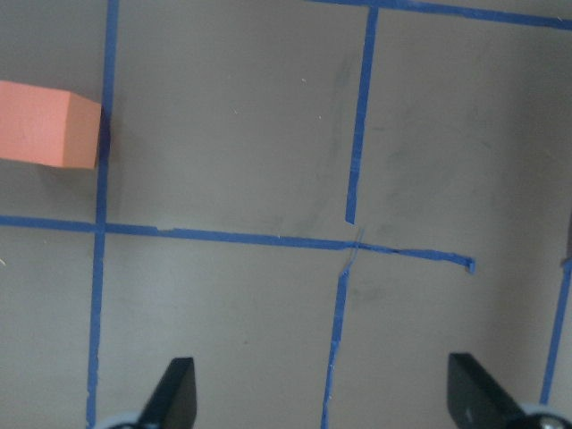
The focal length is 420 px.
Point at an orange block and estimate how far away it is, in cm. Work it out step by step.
Location: (48, 125)
Edge pixels: (41, 163), (53, 89)
Span in the image = sqrt((53 - 41)^2 + (163 - 89)^2) = 75 px
Physical span ≈ 6.0 cm
Distance = focal length * physical span / span in the image = 420 * 6.0 / 75 = 33.6 cm
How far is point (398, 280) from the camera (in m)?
0.421
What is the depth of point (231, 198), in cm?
40.2
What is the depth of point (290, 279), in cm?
41.5
